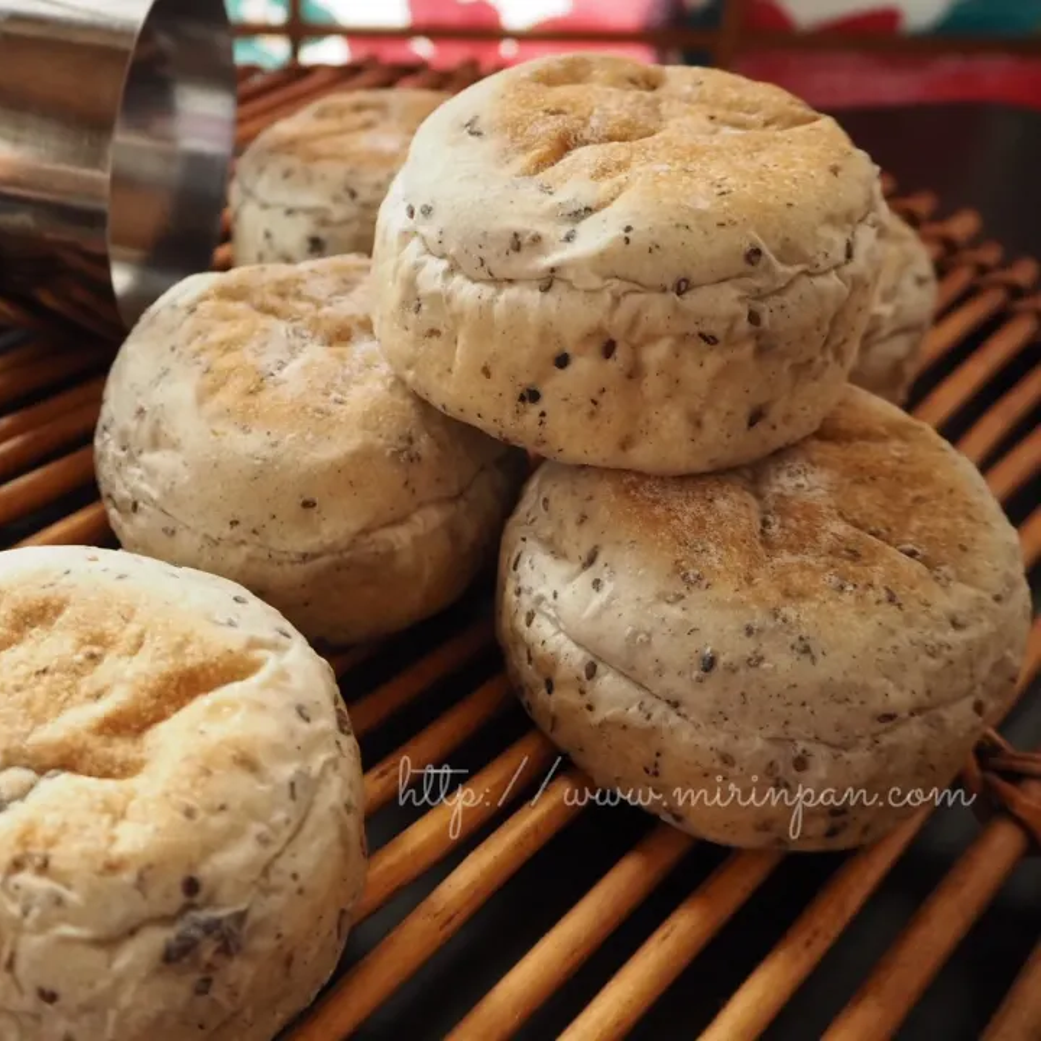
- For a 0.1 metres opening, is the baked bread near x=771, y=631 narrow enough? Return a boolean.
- true
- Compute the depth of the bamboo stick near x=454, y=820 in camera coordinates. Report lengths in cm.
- around 31 centimetres
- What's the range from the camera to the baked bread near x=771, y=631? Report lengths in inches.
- around 11 inches
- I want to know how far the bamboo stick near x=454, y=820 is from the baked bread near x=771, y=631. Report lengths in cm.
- around 6 centimetres
